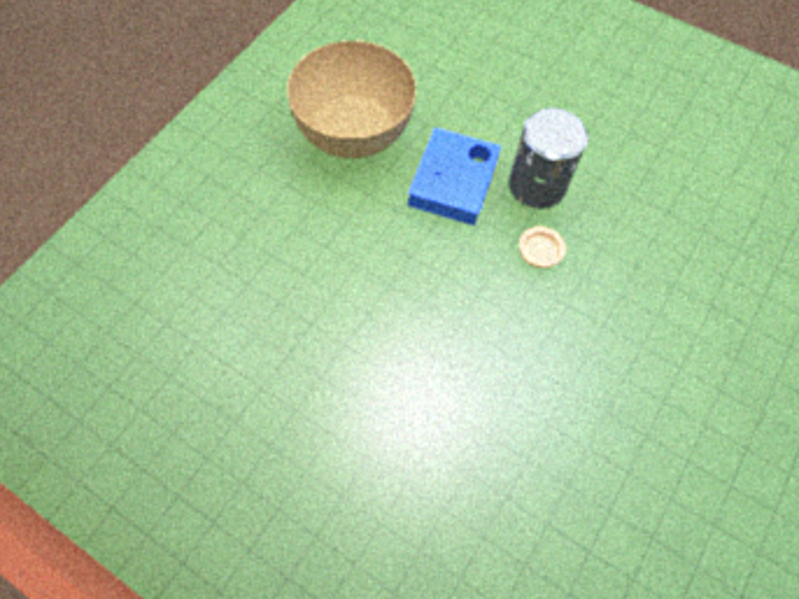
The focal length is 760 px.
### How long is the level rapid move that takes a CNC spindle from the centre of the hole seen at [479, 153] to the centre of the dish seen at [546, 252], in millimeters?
142 millimetres.

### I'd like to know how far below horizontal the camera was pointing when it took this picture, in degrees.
63°.

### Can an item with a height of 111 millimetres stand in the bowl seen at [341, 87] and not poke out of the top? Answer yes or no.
No.

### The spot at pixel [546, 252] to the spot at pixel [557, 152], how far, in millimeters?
126 millimetres.

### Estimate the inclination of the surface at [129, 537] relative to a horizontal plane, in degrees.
0°.

